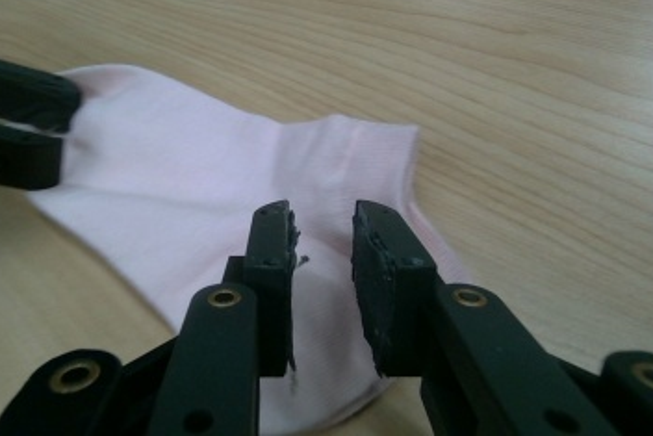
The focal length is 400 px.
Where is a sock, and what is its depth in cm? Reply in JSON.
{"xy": [180, 162], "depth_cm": 15.7}
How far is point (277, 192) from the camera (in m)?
0.126
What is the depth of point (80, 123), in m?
0.173
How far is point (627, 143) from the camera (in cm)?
12.7
